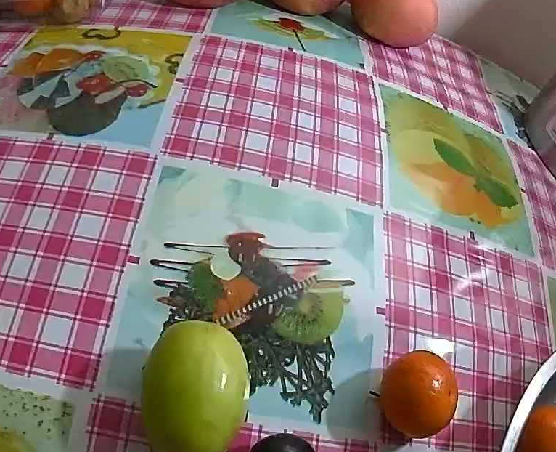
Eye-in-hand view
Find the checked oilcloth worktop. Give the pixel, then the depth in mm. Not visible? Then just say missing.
x=9, y=245, 179 mm
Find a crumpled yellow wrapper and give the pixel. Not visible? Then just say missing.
missing
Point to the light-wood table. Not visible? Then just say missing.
missing
